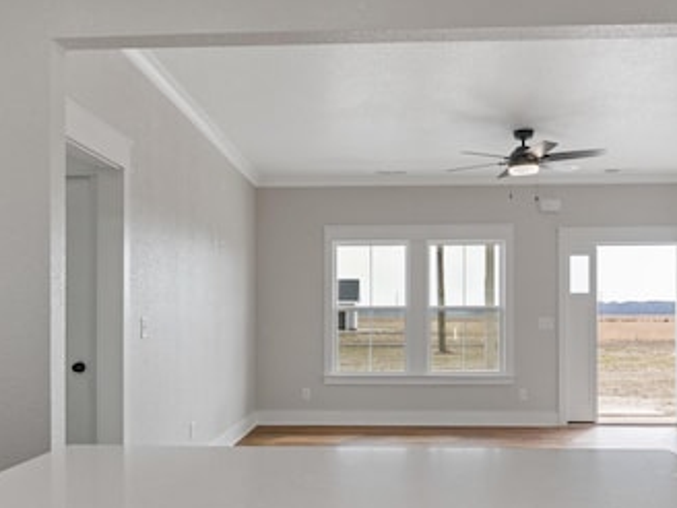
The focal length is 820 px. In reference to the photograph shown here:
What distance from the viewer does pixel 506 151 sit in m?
7.03

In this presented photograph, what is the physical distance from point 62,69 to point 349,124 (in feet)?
11.3

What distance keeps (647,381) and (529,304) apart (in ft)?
13.2

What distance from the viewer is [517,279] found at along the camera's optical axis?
8.31 metres

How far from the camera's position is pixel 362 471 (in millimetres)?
1772

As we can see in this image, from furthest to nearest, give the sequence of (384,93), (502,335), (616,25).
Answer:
(502,335), (384,93), (616,25)

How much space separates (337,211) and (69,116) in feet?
17.3

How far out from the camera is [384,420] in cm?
825

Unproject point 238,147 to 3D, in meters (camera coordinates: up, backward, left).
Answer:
(0.88, -6.90, 0.84)

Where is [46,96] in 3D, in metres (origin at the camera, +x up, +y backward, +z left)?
(0.50, -2.63, 0.93)

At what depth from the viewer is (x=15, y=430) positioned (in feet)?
8.50

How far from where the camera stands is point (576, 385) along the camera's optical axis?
834 centimetres

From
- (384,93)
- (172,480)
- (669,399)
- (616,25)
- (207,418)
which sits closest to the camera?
(172,480)

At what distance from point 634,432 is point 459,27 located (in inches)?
246

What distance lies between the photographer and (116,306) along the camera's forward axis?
405 cm

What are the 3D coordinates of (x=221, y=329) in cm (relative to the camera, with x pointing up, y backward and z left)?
(-62, -667, 96)

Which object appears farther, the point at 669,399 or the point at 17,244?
the point at 669,399

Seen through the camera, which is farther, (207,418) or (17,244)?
(207,418)

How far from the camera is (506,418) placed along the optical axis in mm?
8194

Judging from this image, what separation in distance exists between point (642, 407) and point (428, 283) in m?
3.93

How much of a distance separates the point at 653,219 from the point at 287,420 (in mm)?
4251

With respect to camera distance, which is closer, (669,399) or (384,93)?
(384,93)

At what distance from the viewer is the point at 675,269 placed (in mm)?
8378
